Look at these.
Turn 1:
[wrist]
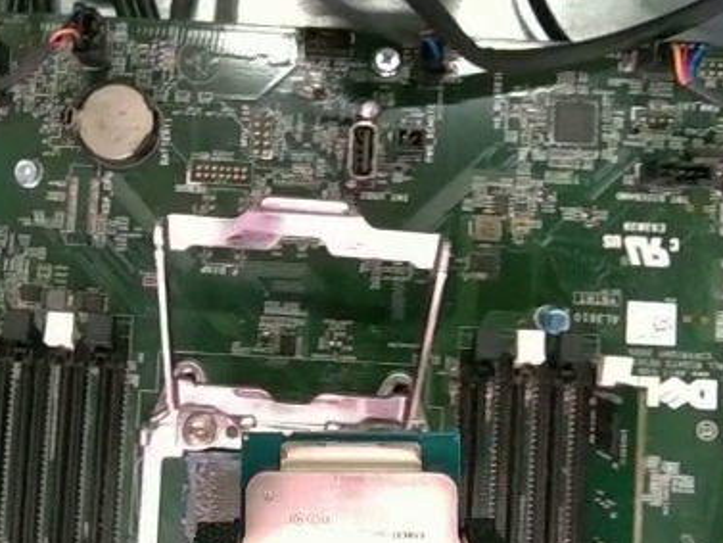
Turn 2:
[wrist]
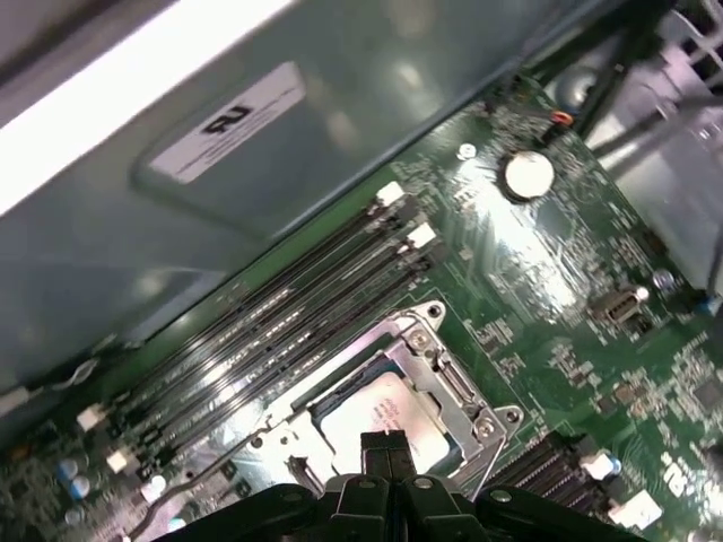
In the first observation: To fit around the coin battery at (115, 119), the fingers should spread 1 inch.
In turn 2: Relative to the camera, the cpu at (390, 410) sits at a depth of 7 inches.
